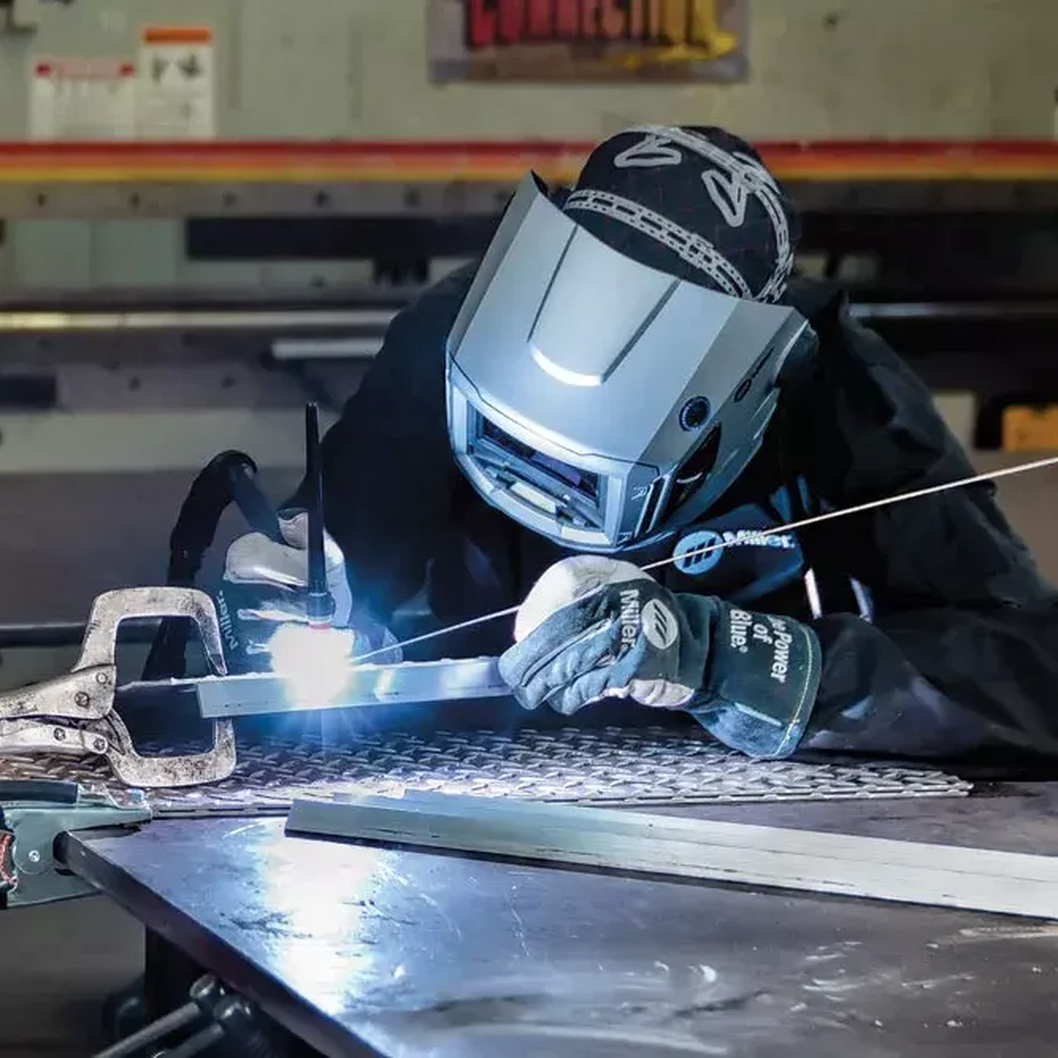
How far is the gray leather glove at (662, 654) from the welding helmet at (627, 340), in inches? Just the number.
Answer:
9.6
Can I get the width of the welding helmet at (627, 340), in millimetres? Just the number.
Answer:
250
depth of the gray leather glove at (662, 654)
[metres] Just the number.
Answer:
1.530
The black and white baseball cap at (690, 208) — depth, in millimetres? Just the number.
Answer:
1674
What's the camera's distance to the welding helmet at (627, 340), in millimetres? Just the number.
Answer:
1600
